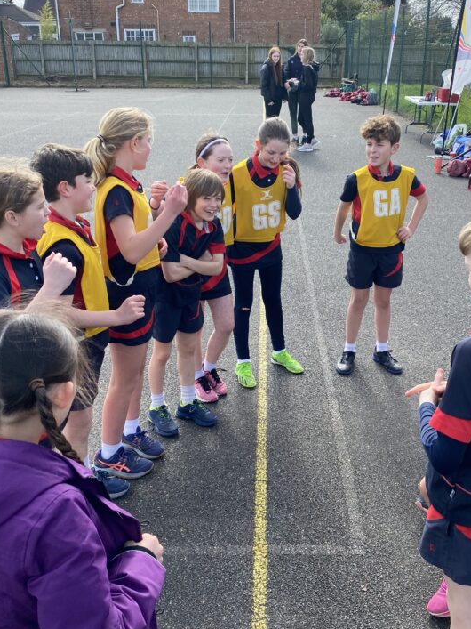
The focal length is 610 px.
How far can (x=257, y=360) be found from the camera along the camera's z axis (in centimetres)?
491

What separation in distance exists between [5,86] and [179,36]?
14.4 metres

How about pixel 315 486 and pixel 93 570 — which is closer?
pixel 93 570

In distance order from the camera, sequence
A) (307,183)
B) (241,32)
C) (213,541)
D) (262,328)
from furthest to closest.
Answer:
(241,32) → (307,183) → (262,328) → (213,541)

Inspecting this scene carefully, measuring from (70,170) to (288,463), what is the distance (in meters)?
2.07

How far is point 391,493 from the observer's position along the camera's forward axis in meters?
3.42

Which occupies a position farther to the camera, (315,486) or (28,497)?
(315,486)

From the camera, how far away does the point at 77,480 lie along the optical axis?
1355mm

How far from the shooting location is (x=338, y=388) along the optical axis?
14.6ft

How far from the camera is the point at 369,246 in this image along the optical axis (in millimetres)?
4321

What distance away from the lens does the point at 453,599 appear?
2.05 metres

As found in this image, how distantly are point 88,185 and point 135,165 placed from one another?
0.39 meters

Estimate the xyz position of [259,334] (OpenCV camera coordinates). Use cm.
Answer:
(21, 18, 537)

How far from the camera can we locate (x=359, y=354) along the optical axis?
4.94m

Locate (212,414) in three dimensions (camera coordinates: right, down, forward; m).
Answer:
(-0.15, 0.65, 4.10)

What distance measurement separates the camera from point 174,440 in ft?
12.9

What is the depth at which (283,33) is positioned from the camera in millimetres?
38666

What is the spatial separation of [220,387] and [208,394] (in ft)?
0.40

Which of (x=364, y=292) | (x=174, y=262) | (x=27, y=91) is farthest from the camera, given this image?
(x=27, y=91)

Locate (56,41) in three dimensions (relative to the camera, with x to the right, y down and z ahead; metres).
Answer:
(-9.08, -13.87, 31.18)

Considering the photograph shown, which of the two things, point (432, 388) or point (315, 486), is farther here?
point (315, 486)

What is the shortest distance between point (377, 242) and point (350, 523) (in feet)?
6.46

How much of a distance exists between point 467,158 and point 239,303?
8.24m
